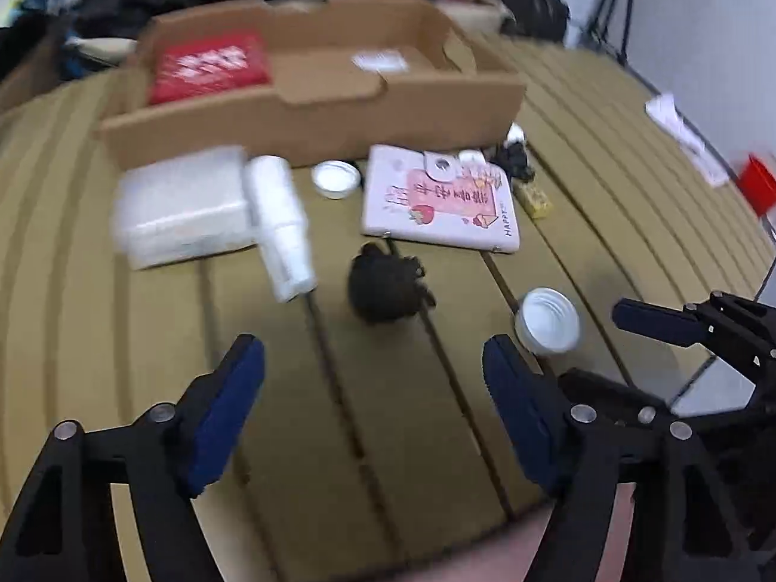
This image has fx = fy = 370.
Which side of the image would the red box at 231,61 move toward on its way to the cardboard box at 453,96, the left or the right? Right
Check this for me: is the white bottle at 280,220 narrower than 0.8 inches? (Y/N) N
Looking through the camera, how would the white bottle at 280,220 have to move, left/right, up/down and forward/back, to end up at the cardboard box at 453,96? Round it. 4 inches right; 4 inches up; 2 inches forward
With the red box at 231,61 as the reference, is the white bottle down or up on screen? Down
